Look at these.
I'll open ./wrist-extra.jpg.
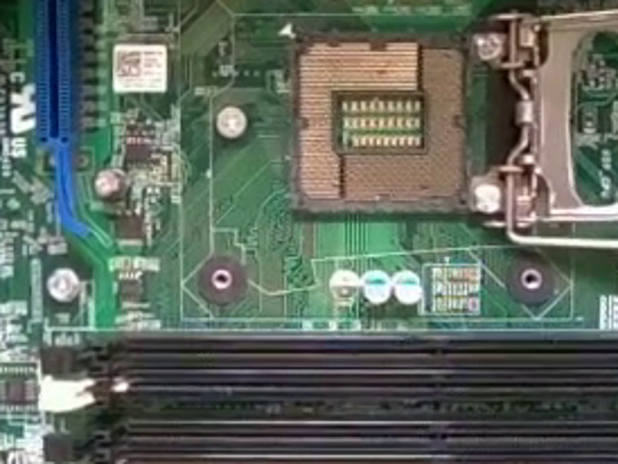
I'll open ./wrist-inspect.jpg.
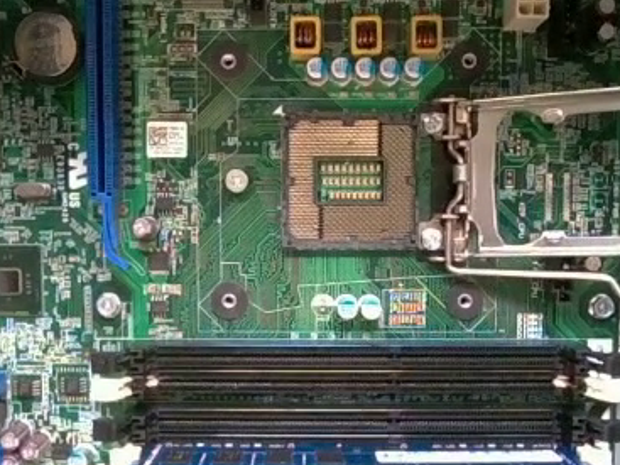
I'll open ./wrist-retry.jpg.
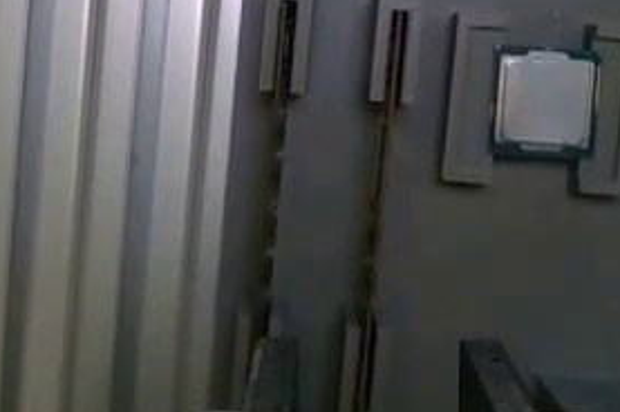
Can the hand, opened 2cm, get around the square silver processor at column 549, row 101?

No.

